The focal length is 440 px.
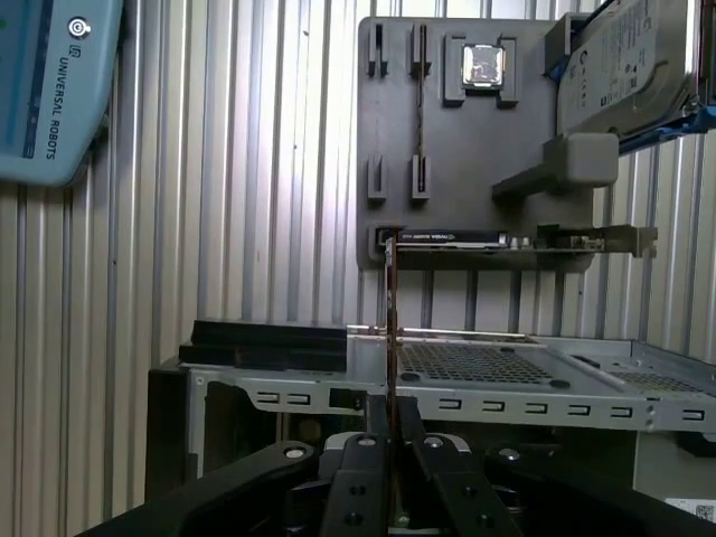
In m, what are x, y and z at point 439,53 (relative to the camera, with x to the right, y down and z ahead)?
(0.068, -0.186, 0.372)

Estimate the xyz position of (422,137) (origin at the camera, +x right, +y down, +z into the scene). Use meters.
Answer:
(0.053, -0.114, 0.371)

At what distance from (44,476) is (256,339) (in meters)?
0.307

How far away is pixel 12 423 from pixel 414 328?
0.368 meters

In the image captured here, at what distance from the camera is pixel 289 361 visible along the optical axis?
237 millimetres

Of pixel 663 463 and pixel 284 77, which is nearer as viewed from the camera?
pixel 663 463

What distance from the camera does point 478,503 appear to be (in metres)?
0.085

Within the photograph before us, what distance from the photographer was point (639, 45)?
274mm

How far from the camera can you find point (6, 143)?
345 millimetres

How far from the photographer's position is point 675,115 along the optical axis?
0.247m

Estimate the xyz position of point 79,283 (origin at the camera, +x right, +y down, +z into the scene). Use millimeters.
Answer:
(-244, 9, 383)

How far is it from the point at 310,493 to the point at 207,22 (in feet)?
1.308

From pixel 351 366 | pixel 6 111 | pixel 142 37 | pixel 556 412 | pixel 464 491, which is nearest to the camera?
pixel 464 491

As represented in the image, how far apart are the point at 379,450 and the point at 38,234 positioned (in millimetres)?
398

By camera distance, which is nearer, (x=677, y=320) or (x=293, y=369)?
(x=293, y=369)

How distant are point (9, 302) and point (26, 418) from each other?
105 millimetres

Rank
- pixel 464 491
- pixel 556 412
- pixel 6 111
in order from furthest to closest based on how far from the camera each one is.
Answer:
pixel 6 111, pixel 556 412, pixel 464 491

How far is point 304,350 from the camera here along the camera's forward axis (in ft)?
0.797

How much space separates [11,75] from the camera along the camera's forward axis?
13.54 inches

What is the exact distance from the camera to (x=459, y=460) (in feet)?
0.355

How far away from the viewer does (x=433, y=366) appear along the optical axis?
261mm

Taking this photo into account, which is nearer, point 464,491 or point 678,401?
point 464,491

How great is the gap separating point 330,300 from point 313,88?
18.3 cm
